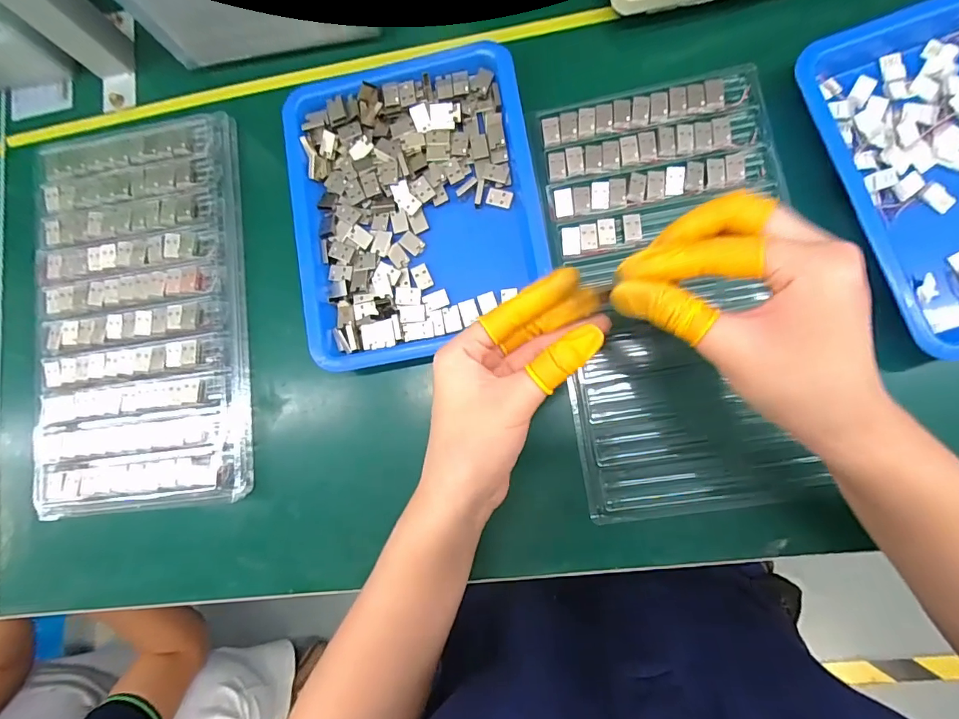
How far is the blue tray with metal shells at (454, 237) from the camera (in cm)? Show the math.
Edges: (369, 70), (427, 357)
Real size ≈ 21.1 cm
Apparent size = sqrt((427 - 369)^2 + (357 - 70)^2) = 293 px
Focal length ≈ 470 px
Distance = focal length * real size / apparent size = 470 * 21.1 / 293 = 33.8 cm
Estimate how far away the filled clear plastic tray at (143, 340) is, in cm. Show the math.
Edges: (132, 129), (143, 510)
Real size ≈ 29.1 cm
Apparent size = sqrt((143 - 132)^2 + (510 - 129)^2) = 381 px
Distance = focal length * real size / apparent size = 470 * 29.1 / 381 = 35.9 cm
